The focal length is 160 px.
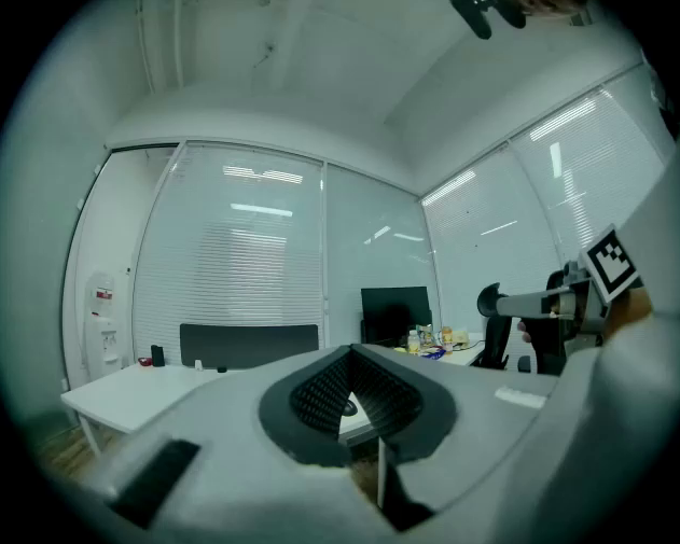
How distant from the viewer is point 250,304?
2.859ft

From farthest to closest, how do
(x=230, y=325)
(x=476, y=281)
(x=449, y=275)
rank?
1. (x=449, y=275)
2. (x=476, y=281)
3. (x=230, y=325)

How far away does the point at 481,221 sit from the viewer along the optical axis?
1.16 metres

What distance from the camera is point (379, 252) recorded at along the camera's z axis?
1.34m

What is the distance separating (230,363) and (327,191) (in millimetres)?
1365

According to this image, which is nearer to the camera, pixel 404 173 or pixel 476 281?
pixel 476 281

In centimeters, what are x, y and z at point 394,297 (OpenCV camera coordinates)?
(38.4, 18.3, 109.7)

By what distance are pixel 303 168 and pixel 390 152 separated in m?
1.33

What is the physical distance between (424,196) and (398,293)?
136.4 centimetres

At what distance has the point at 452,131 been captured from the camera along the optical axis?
1.29 m

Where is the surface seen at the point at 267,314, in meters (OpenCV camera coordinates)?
(-0.424, 0.248, 0.900)

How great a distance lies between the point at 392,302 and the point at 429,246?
3.254ft

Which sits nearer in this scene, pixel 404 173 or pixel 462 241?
pixel 462 241

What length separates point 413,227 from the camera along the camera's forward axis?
5.269 ft

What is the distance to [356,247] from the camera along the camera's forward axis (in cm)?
125.3

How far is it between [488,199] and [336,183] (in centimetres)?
139.4

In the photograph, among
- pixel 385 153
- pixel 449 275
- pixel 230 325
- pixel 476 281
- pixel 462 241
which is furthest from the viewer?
pixel 385 153

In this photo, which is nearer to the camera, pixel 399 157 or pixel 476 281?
pixel 476 281

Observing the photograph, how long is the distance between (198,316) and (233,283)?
10.74 inches

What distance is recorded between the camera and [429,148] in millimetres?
1593

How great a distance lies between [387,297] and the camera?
107.3cm

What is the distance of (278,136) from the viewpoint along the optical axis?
1138mm

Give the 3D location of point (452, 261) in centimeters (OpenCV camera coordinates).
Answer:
(113.0, -10.5, 144.5)
